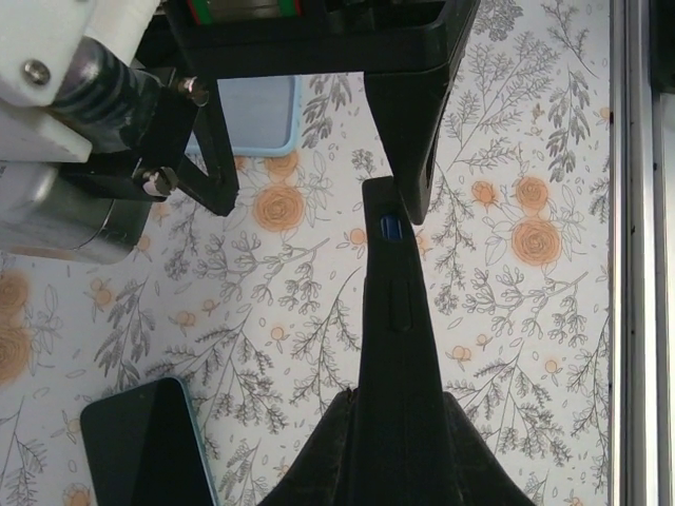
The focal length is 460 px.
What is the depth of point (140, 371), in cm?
32.0
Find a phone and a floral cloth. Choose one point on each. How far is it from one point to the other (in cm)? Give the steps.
Phone: pixel (148, 464), depth ≈ 29.9 cm
Floral cloth: pixel (226, 308), depth ≈ 33.4 cm
Gap across the image ≈ 10.7 cm
Depth gap = 33.4 - 29.9 = 3.5 cm
Straight-line distance = √(gap across the image² + depth gap²) = √(10.7² + 3.5²) = 11.3 cm
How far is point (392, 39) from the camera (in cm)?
10.0
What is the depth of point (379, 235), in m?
0.120
